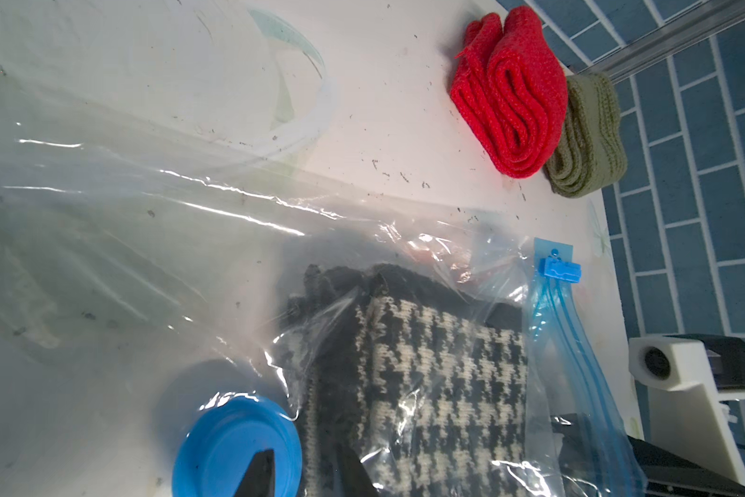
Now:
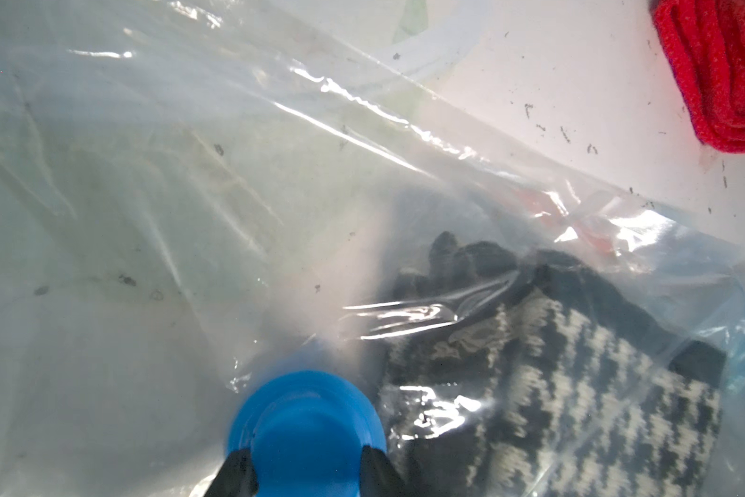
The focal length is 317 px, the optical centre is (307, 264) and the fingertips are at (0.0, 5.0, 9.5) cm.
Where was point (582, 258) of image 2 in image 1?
[406, 265]
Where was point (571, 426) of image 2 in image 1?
[421, 379]
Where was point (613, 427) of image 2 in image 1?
[453, 373]
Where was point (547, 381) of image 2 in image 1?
[393, 350]
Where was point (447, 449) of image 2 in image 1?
[342, 415]
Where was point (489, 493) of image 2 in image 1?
[373, 439]
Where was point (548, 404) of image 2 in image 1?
[398, 366]
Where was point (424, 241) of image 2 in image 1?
[302, 269]
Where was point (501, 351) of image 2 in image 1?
[364, 338]
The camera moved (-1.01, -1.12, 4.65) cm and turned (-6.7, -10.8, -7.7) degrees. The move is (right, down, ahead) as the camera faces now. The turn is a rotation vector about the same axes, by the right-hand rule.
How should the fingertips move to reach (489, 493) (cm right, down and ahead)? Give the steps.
In image 1: (373, 439)
Lens distortion: small
Without the rotation = (373, 439) rotated by (6.7, 10.8, 7.7) degrees = (411, 412)
Shift in y = 412 - 493 = -81 px
Pixels from centre = 412 - 264 = 148 px
Depth = (focal length · move down - pixels from centre · move ahead) / shift = (317 · (-1.12) - 148 · 4.65) / (-81) = (-355.04 - 688.2) / (-81) = -1043.24 / (-81) = 12.9 cm
Right of the camera ≈ 7.5 cm
Down from the camera ≈ 8.8 cm
Offset = (right, down, depth) - fingertips = (7.5, 8.8, 12.9) - (0.0, 5.0, 9.5) = (7.5, 3.8, 3.4) cm
Between the fingers? no
